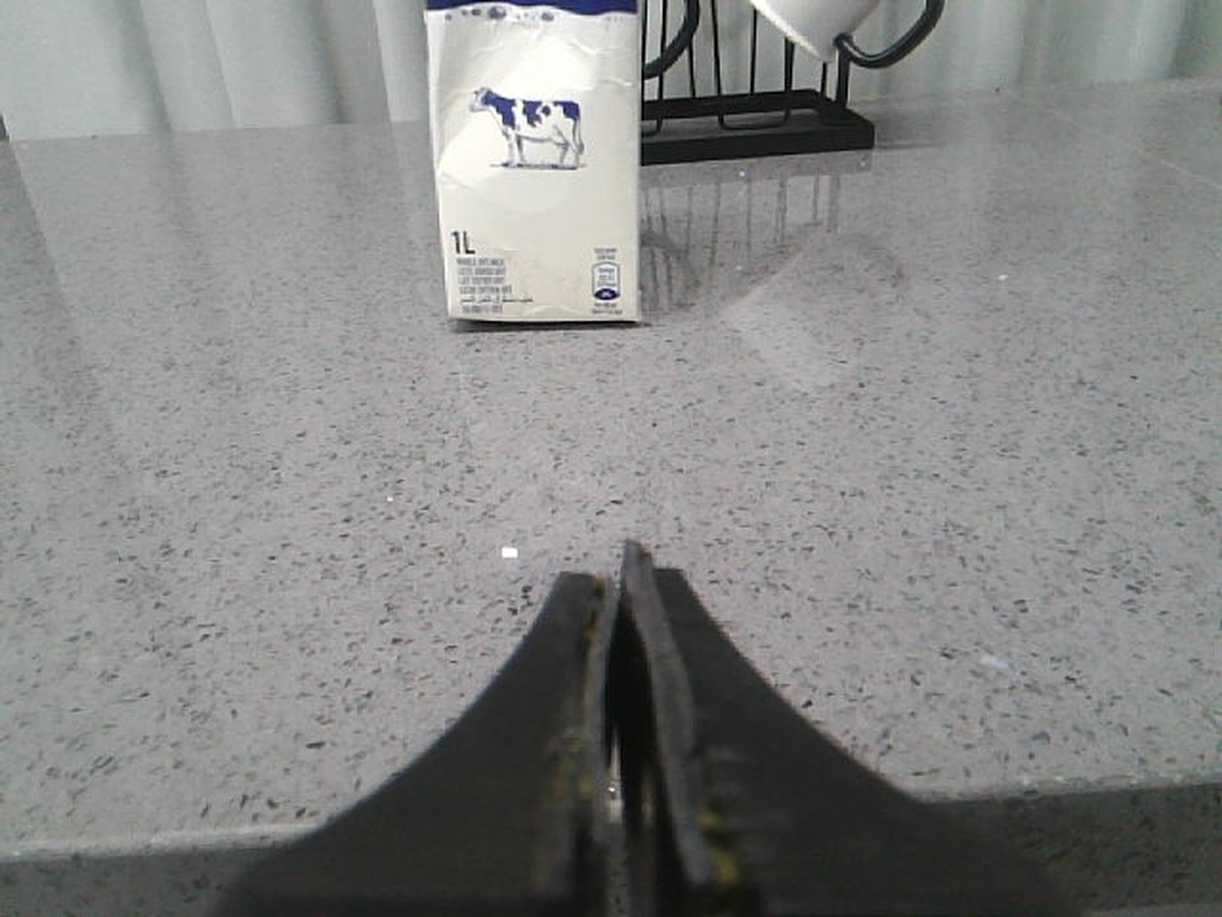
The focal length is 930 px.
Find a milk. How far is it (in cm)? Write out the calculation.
Location: (535, 163)
Opposite edges: (432, 161), (638, 161)
Span in the image = 638 - 432 = 206 px
Physical span ≈ 7.2 cm
Depth = focal length · physical span / span in the image = 930 · 7.2 / 206 = 32.5 cm
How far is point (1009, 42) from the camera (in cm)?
72.7
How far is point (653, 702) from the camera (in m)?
0.088
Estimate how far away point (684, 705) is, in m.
0.083
